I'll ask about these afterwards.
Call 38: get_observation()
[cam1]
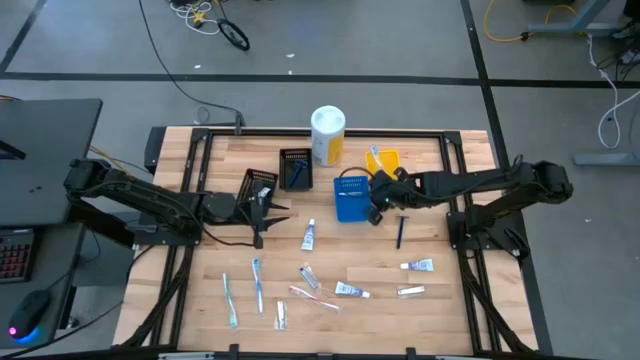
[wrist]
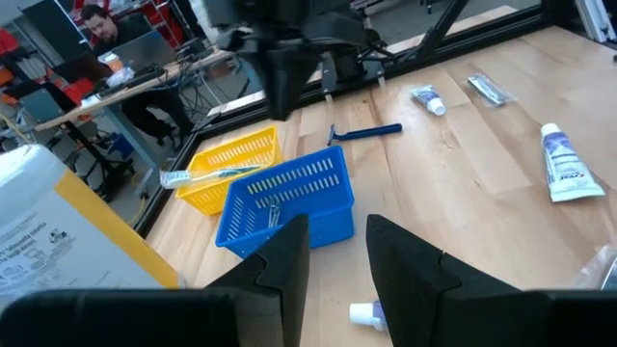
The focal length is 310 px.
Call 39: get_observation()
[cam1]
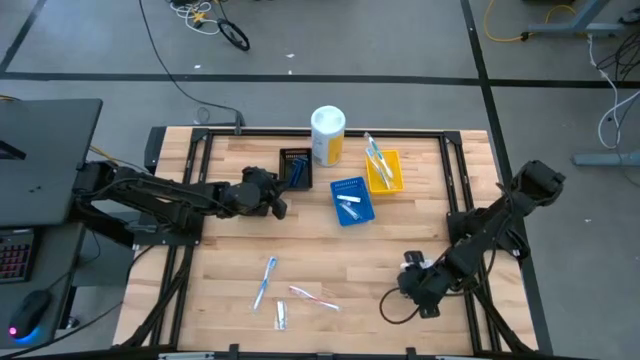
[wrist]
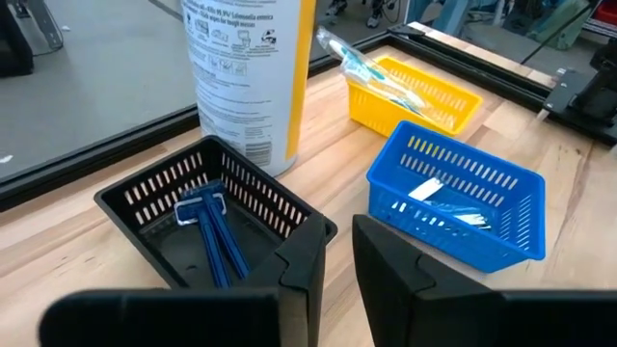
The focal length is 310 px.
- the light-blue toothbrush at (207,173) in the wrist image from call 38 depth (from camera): 46.1 cm
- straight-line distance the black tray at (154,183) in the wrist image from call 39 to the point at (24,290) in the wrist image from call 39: 11.8 cm
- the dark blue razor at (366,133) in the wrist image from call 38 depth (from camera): 47.8 cm
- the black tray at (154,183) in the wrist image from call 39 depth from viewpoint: 26.6 cm
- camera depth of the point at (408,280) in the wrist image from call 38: 7.1 cm
